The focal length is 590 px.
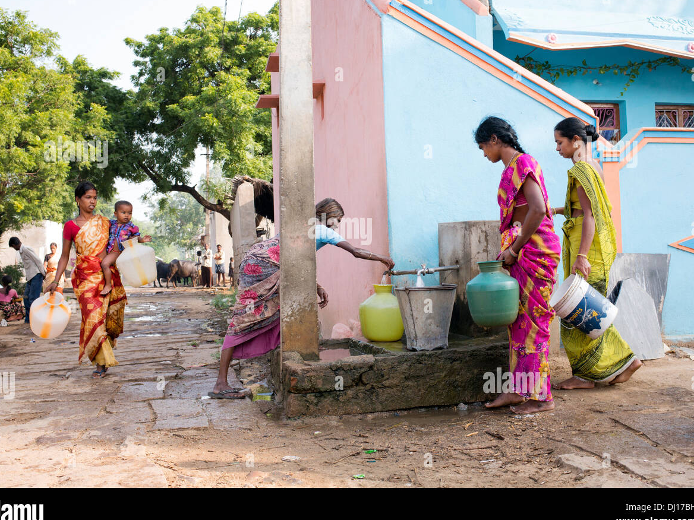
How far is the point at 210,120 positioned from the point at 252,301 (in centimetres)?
1487

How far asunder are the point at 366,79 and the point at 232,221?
1194 cm

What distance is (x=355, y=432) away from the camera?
3.46 m

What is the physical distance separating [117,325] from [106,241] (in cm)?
78

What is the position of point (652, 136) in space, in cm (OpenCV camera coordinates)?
(328, -132, 639)

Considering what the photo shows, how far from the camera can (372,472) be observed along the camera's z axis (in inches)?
111

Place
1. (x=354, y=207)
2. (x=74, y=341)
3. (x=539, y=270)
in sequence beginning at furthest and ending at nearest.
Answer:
(x=74, y=341) > (x=354, y=207) > (x=539, y=270)

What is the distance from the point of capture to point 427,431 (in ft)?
11.3

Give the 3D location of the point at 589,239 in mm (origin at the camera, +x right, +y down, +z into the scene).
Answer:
(1617, -137, 3970)

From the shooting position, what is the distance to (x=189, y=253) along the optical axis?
6940cm

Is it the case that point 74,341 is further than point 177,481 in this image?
Yes

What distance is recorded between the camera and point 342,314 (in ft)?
20.7

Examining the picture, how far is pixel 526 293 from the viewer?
3.67 meters

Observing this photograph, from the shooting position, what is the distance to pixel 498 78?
5223 millimetres

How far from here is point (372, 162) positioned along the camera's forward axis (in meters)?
5.25

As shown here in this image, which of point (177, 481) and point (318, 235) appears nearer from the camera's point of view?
point (177, 481)

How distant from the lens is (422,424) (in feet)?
11.8

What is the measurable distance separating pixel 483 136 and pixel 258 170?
15.4 meters

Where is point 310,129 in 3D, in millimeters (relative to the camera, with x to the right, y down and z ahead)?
(-244, -869, 3934)

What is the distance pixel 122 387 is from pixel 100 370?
576mm

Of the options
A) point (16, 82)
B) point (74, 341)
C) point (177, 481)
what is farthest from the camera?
point (16, 82)

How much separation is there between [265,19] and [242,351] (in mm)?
19021

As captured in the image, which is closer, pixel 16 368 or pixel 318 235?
pixel 318 235
